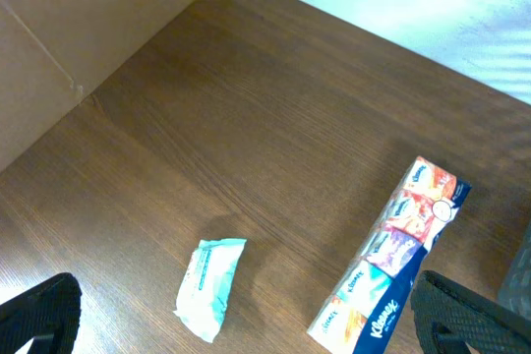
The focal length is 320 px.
Query: Imagine arms parked at each side of the frame. Which arm, left or right, would need to stretch less to reach the long Kleenex tissue pack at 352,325?
Result: Right
Query: With only leftward moves allowed in the camera's view, which of the small teal-and-white packet at 206,285 or the long Kleenex tissue pack should be moved to close the gap between them?
Result: The long Kleenex tissue pack
